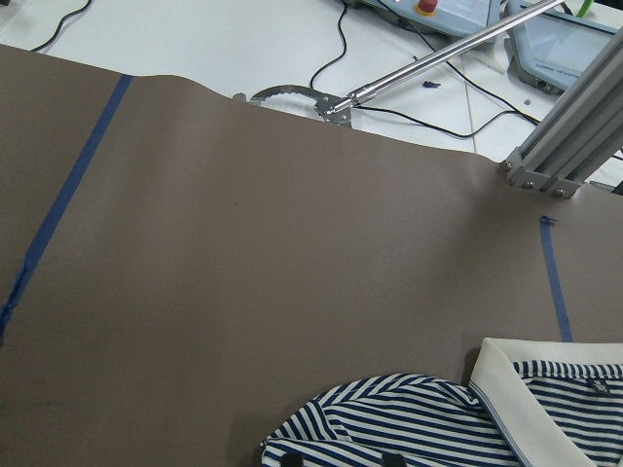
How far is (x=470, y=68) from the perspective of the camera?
28.59 inches

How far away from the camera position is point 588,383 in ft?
1.096

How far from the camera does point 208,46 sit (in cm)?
61.9

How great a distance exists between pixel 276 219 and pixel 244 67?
0.336m

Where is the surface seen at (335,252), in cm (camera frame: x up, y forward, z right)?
(-1.3, 35.6, 1.8)

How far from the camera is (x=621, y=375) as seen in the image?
342 millimetres

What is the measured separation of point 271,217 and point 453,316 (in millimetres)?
161

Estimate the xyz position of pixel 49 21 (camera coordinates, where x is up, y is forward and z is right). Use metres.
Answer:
(0.275, 0.578, -0.337)

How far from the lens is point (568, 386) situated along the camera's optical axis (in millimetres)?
331

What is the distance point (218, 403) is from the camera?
278mm

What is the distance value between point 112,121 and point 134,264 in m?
0.139

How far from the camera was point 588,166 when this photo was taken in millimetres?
408

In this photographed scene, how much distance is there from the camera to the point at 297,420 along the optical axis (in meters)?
0.276

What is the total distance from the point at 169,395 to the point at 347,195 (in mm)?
210

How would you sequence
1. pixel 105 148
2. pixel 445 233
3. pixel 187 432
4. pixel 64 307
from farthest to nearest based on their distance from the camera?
pixel 445 233, pixel 105 148, pixel 64 307, pixel 187 432

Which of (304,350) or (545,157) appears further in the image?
(545,157)

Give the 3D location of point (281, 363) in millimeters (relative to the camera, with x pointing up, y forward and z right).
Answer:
(-84, 300, -20)

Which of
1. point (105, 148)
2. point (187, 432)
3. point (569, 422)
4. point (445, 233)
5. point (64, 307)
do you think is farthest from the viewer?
point (445, 233)

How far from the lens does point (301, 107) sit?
0.570 metres

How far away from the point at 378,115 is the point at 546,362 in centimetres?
39.3

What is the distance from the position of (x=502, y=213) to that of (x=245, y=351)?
0.267 m

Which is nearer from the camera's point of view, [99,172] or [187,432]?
[187,432]

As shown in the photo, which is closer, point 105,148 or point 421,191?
point 105,148
